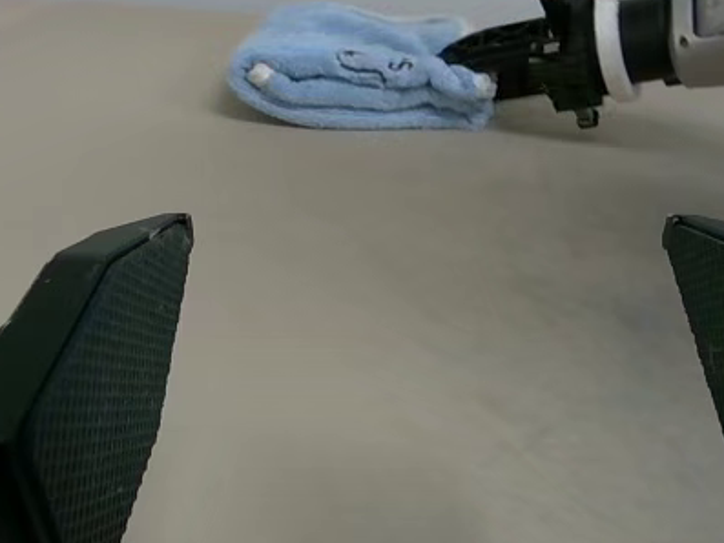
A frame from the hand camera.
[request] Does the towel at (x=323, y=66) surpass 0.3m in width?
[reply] No.
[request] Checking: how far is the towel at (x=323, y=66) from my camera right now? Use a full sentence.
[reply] The distance between the lens and the towel at (x=323, y=66) is 408mm.
